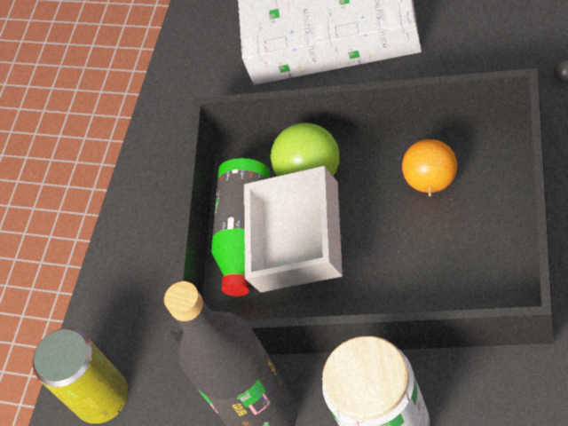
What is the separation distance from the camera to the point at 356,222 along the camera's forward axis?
141.9cm

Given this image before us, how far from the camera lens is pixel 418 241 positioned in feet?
4.557

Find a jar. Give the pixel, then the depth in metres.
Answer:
(373, 385), 1.165 metres

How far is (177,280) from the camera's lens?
4.435ft

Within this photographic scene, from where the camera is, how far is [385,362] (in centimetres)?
117.4

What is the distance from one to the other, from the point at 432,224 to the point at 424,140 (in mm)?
94

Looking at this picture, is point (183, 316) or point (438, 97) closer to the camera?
point (183, 316)

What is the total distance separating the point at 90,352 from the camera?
128.2 centimetres

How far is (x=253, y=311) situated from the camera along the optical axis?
1393 millimetres

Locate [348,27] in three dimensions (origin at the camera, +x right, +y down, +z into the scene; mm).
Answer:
(77, -222, 1487)

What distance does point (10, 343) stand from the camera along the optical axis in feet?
7.746

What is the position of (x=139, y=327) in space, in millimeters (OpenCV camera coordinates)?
(-166, 131, 1420)

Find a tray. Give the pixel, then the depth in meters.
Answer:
[292,230], 1.369 meters

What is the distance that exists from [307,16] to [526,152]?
1.038 ft

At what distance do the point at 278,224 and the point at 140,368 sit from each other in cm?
22.6

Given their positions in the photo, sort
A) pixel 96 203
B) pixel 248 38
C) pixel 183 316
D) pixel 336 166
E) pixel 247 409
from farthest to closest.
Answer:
pixel 96 203 > pixel 248 38 > pixel 336 166 > pixel 247 409 > pixel 183 316

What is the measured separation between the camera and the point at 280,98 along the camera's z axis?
4.727ft

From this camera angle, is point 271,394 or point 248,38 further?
point 248,38

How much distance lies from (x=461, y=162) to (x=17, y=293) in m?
1.242
